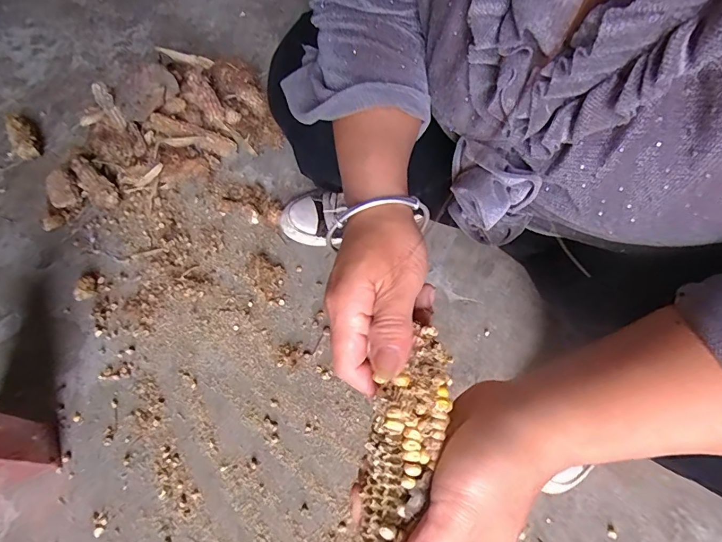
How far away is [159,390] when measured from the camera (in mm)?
495

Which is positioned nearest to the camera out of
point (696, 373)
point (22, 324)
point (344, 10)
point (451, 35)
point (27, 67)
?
point (696, 373)

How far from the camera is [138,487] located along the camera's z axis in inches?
17.43

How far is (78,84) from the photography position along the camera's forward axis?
0.780 metres

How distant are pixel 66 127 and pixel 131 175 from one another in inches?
10.11

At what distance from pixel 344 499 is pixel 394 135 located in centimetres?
40.5

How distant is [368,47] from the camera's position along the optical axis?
26.1 centimetres

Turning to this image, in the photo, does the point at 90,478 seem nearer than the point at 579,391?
No

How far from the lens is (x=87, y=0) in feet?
3.127

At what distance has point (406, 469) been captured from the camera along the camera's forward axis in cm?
19.5

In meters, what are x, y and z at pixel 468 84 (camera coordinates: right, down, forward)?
(0.058, -0.102, 0.230)

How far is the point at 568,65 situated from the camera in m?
0.190

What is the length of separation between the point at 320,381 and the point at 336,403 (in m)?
0.034

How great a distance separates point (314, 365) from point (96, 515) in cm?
29.1

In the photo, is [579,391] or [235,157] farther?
[235,157]

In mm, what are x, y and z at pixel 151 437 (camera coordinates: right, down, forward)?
(-251, 198, 469)

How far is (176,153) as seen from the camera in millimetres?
628

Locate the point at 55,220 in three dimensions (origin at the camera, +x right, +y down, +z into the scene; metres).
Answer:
(-0.464, -0.076, 0.583)

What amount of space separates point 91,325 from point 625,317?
70.5 cm

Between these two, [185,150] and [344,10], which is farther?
[185,150]

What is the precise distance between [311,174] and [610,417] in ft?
0.952

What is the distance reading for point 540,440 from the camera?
191 millimetres

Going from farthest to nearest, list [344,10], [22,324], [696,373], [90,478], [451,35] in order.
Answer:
[22,324] → [90,478] → [344,10] → [451,35] → [696,373]
